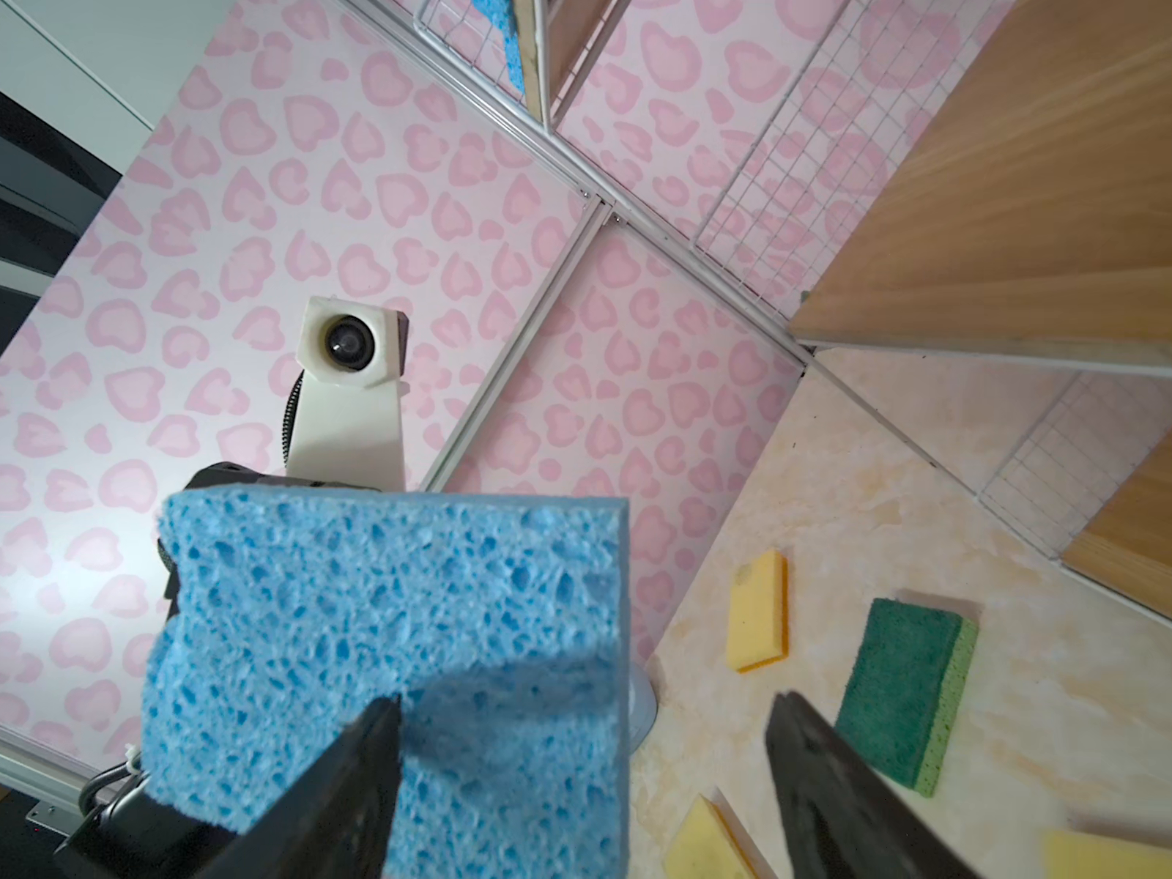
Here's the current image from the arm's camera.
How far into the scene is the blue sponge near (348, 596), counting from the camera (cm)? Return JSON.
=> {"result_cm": 9.9}
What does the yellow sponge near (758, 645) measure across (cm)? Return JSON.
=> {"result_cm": 6.5}
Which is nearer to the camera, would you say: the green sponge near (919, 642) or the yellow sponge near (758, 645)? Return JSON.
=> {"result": "green sponge"}
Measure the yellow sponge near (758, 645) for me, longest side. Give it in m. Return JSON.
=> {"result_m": 0.111}
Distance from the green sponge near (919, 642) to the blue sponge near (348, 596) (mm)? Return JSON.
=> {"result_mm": 404}
